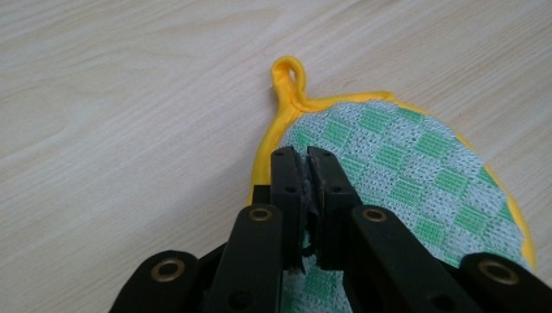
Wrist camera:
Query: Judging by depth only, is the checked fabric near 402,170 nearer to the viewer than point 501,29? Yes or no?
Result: yes
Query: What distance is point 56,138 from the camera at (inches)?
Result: approx. 5.3 in
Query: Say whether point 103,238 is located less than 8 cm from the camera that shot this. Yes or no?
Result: no
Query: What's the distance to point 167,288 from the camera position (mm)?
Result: approx. 54 mm
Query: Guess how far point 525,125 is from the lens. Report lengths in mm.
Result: approx. 154 mm
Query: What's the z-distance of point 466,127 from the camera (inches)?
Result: approx. 6.0 in
